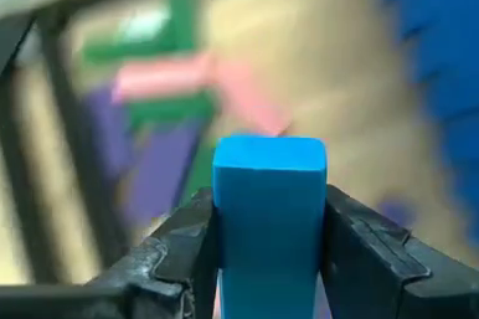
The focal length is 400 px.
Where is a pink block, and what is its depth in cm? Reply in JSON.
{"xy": [169, 77], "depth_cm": 33.1}
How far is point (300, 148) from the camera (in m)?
0.093
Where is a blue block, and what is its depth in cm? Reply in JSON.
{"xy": [271, 169], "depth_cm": 8.7}
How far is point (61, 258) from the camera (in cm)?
32.3
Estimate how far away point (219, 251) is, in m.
0.091
